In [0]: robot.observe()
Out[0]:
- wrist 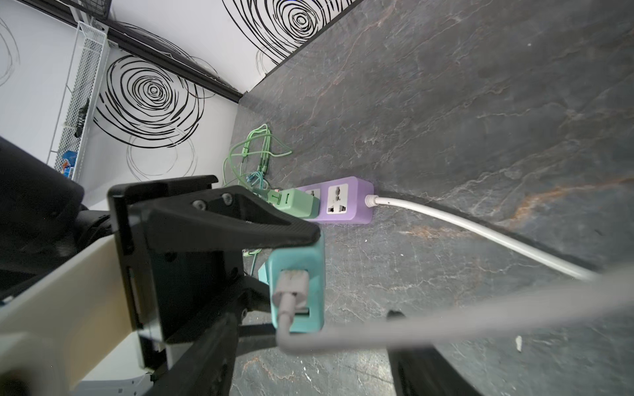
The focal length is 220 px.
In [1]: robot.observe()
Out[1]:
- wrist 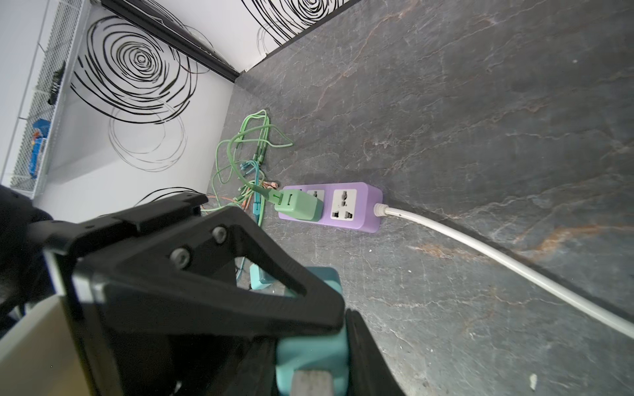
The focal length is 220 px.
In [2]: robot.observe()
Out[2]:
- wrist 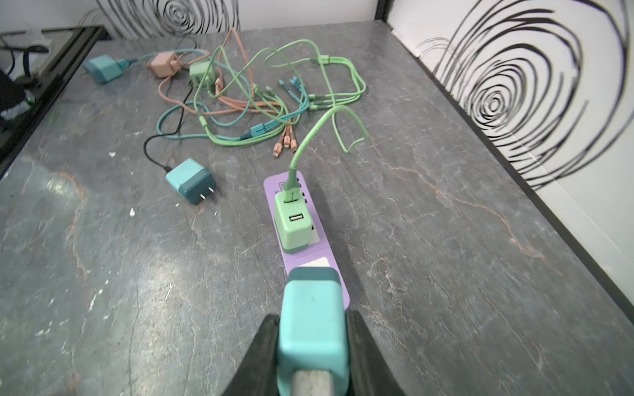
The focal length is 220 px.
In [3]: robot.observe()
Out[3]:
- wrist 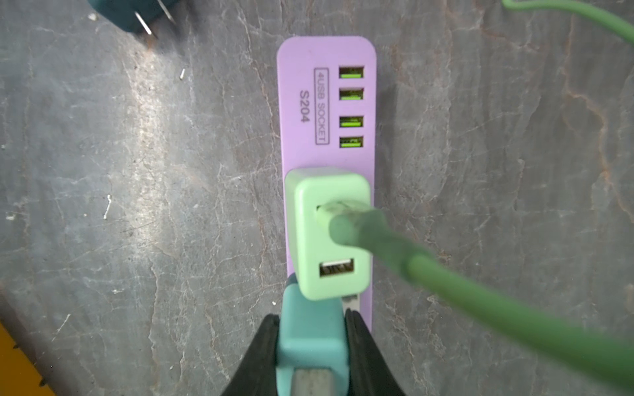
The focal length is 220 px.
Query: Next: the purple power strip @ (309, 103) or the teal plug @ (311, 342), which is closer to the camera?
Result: teal plug
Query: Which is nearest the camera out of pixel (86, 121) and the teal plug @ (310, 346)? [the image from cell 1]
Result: teal plug @ (310, 346)
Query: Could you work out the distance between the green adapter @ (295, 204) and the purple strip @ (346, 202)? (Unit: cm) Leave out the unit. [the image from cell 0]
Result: 6.1
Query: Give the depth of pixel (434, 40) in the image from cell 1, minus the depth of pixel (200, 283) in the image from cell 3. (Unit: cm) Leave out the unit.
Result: 9.3
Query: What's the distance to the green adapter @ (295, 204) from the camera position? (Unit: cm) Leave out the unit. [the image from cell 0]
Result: 27.0
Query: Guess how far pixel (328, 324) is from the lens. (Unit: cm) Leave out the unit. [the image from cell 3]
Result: 7.9
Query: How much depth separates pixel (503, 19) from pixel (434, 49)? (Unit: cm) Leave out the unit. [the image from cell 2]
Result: 13.6
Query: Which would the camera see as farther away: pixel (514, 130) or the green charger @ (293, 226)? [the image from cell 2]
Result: pixel (514, 130)
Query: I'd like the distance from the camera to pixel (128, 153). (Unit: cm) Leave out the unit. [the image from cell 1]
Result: 64.5
